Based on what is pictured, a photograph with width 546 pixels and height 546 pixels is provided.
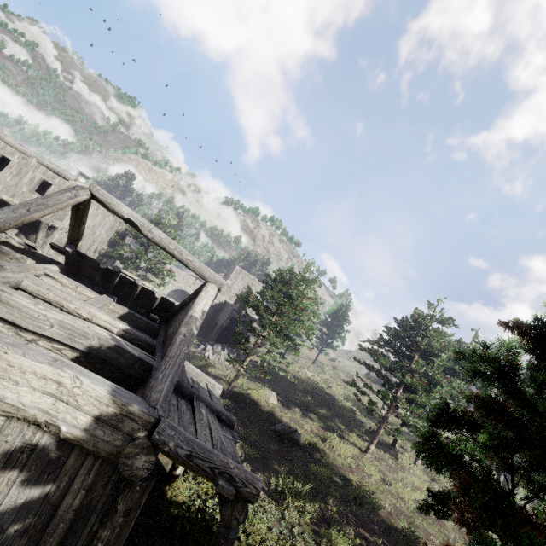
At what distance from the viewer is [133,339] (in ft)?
27.4

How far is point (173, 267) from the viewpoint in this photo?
34719 mm

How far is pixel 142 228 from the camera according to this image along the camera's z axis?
8648mm

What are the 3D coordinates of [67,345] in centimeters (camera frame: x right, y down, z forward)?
(-462, 164, 615)

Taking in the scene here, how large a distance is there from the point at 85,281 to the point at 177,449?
10112 millimetres

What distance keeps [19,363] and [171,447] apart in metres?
2.62

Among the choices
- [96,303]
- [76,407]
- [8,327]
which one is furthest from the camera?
[96,303]

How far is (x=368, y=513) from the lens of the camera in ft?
40.2

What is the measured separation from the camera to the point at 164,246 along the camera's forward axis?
8836mm

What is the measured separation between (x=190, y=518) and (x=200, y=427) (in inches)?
147

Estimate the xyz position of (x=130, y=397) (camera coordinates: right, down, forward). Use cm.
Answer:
(-242, 211, 464)

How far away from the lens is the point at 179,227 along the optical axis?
200 feet

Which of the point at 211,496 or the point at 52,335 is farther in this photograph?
the point at 211,496

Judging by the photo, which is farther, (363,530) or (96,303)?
(363,530)

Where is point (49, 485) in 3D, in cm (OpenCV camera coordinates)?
(-331, 314, 405)

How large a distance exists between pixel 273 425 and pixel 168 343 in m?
11.3

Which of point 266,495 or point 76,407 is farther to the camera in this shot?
point 266,495

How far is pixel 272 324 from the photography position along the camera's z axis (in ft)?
51.3

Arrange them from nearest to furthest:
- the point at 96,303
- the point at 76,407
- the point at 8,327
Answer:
1. the point at 76,407
2. the point at 8,327
3. the point at 96,303

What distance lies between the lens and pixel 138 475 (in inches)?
170

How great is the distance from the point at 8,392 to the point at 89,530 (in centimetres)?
248

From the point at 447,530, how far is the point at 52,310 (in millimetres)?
20838

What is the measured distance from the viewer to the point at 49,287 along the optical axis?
7.79m
